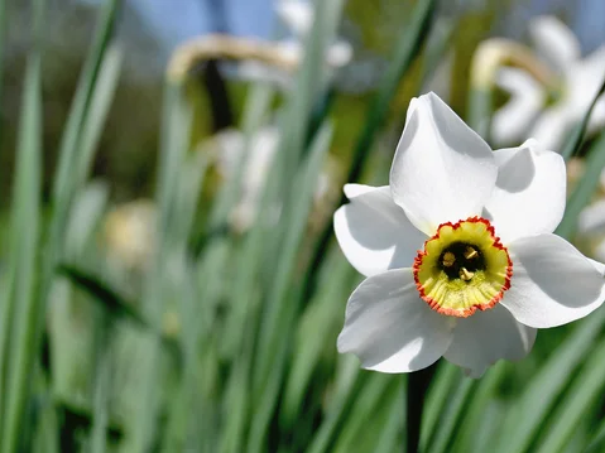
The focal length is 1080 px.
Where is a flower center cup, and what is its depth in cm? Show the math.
Pixel: (462, 268)
Opposite edges: (428, 304), (494, 234)
Apparent size = sqrt((494 - 428)^2 + (304 - 234)^2) = 96 px
Physical size ≈ 2.0 cm
Distance from the camera = focal length * physical size / apparent size = 1080 * 2.0 / 96 = 22.5 cm
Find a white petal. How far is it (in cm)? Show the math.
Pixel: (440, 167)
Opposite edges: (430, 92), (447, 221)
Apparent size = sqrt((447 - 430)^2 + (221 - 92)^2) = 130 px
Physical size ≈ 2.8 cm
Distance from the camera = focal length * physical size / apparent size = 1080 * 2.8 / 130 = 23.3 cm
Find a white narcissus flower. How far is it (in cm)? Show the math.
Pixel: (460, 250)
Opposite edges: (407, 371), (503, 149)
Apparent size = sqrt((503 - 407)^2 + (371 - 149)^2) = 242 px
Physical size ≈ 5.1 cm
Distance from the camera = focal length * physical size / apparent size = 1080 * 5.1 / 242 = 22.8 cm
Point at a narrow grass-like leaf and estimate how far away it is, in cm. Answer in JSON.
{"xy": [23, 283], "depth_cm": 32.1}
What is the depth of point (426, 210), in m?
0.23
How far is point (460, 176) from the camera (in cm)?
22.8
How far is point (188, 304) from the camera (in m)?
0.43
